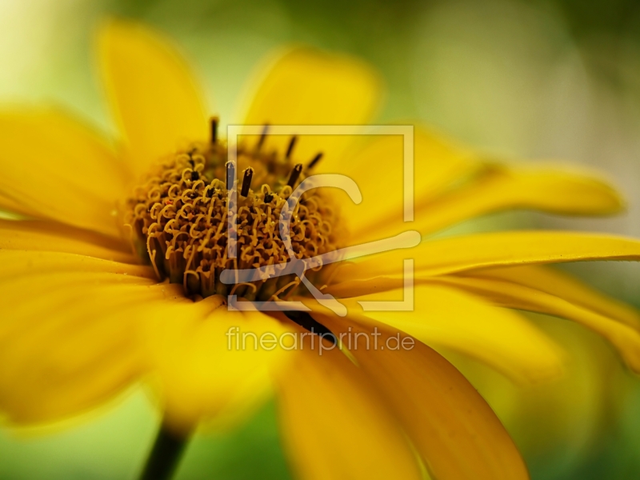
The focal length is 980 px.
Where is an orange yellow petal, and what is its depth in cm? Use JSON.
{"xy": [150, 94], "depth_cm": 9.2}
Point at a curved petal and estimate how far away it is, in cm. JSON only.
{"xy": [475, 332], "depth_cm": 6.2}
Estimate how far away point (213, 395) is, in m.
0.052
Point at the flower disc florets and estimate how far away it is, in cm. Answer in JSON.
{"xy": [203, 222], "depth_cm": 7.3}
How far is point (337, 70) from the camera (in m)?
0.101
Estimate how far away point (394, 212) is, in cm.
8.7
